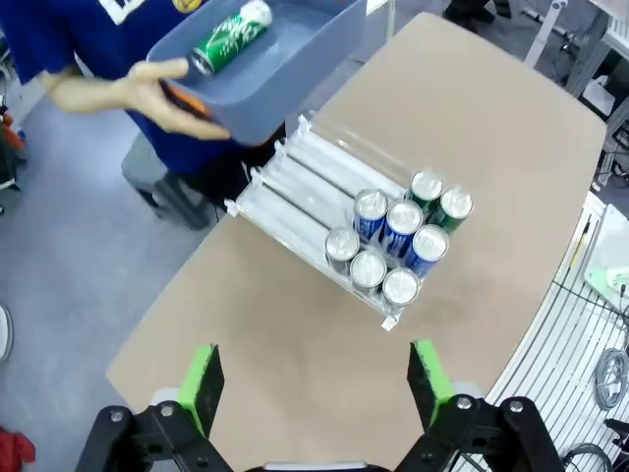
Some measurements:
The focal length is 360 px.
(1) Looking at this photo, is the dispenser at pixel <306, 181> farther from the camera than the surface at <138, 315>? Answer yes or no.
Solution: No
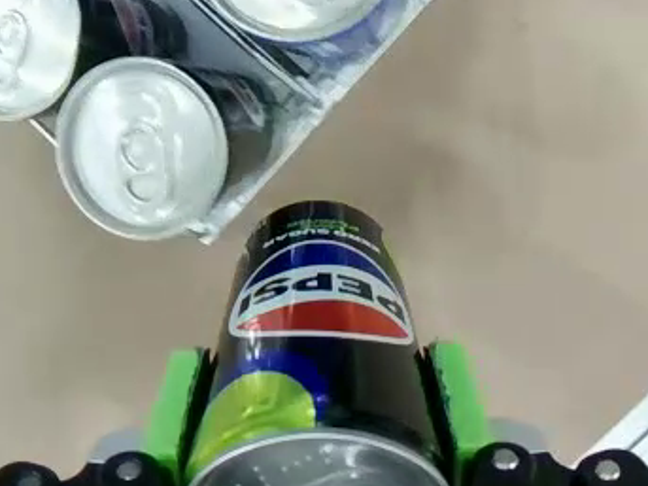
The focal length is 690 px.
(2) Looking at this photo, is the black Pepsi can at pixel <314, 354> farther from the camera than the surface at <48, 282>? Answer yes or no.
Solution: No
